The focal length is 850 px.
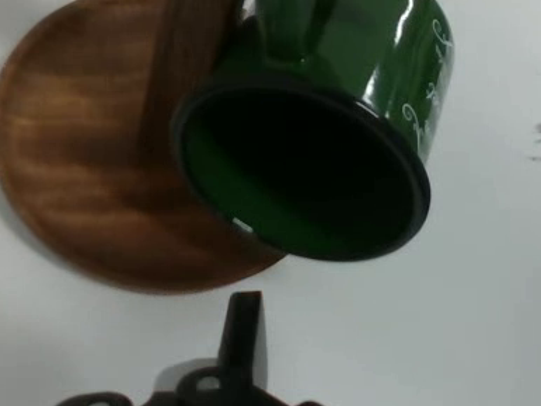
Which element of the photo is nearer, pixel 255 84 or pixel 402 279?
pixel 255 84

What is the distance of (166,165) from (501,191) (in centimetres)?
17.0

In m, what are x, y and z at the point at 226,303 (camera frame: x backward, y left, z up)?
(-0.359, 0.019, -0.042)

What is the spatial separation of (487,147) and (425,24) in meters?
0.155

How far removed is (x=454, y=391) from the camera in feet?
1.226

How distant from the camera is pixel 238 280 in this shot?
35.7cm

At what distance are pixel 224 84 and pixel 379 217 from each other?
0.246 feet

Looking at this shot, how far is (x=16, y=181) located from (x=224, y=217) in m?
0.089

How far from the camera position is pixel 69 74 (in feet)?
1.216

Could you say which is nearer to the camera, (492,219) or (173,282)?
(173,282)

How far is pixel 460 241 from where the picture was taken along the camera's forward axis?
404 mm

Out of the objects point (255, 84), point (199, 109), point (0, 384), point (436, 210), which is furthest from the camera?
point (436, 210)

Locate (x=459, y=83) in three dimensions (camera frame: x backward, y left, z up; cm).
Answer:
(-44.1, -9.9, 6.3)

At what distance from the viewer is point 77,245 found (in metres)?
0.344

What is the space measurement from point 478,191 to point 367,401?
123 mm

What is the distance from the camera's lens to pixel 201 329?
35.4 centimetres

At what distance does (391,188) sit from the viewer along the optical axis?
0.289 meters

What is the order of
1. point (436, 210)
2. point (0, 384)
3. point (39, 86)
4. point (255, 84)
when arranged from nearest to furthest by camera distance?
1. point (255, 84)
2. point (0, 384)
3. point (39, 86)
4. point (436, 210)

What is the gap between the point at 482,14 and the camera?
463mm

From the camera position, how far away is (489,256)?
405 mm

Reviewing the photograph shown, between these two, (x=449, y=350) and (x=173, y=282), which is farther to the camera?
(x=449, y=350)

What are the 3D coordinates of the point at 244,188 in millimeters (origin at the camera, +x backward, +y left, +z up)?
(-325, 10, 6)

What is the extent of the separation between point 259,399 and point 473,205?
0.301 m
